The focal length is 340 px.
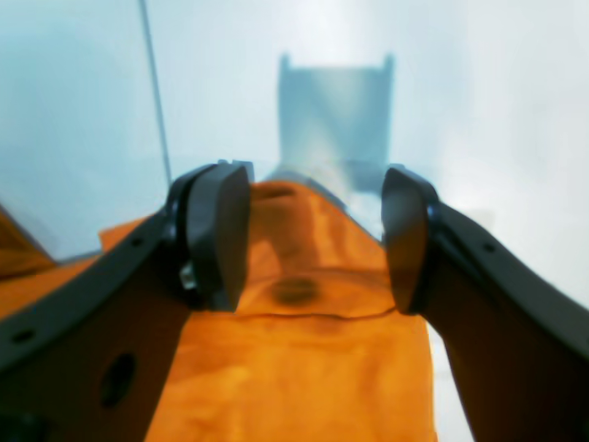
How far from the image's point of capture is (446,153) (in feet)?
0.349

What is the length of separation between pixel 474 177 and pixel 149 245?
0.100 m

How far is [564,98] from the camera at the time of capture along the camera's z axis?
0.316 feet

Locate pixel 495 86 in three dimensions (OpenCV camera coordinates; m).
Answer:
(0.060, -0.040, 0.097)

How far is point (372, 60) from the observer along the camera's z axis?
0.320 ft

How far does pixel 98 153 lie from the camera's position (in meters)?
0.115

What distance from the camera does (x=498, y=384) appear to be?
63 millimetres

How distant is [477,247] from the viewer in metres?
0.071

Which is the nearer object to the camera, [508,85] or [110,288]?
[110,288]

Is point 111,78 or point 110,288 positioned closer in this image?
point 110,288

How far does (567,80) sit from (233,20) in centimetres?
9.9

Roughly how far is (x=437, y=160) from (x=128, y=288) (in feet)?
0.312

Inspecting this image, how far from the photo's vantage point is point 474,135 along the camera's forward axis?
0.338 feet

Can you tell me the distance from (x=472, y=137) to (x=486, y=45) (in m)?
0.026

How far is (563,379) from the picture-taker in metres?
0.049

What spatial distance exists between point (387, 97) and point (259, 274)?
7.6cm

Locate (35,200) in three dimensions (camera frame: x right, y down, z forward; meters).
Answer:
(-0.093, -0.007, 0.125)

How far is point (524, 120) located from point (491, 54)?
2.3 centimetres

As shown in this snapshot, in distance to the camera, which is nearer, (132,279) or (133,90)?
(132,279)

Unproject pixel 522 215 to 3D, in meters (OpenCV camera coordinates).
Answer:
(0.079, -0.002, 0.113)

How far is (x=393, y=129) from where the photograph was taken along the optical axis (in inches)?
4.16
